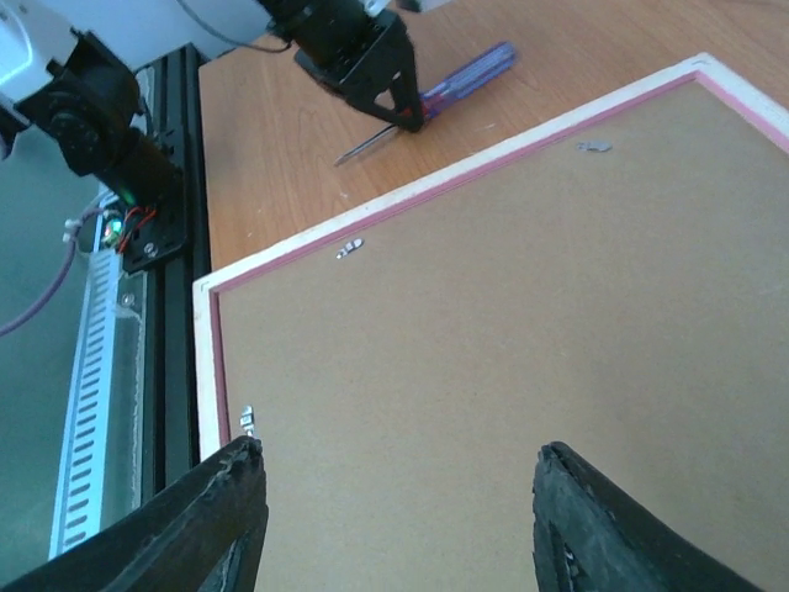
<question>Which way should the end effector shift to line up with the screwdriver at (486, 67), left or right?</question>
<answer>right</answer>
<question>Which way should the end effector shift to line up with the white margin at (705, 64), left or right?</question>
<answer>right</answer>
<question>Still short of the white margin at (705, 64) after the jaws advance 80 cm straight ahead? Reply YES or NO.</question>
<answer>NO</answer>
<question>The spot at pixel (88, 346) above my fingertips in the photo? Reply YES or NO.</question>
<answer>YES</answer>
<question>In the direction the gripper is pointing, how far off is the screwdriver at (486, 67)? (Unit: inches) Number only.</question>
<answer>16.1</answer>
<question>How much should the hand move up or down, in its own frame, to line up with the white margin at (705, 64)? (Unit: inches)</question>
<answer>up 2.3</answer>
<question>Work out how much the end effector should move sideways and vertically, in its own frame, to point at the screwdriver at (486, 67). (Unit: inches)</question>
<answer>right 3.0, up 2.1</answer>
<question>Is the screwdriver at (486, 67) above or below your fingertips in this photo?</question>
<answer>above</answer>
